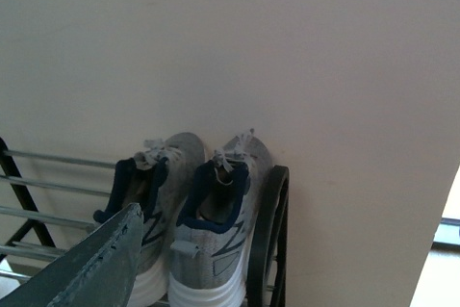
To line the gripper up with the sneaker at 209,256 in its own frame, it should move 66 mm left and 214 mm down.
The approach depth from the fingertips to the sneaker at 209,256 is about 177 mm.
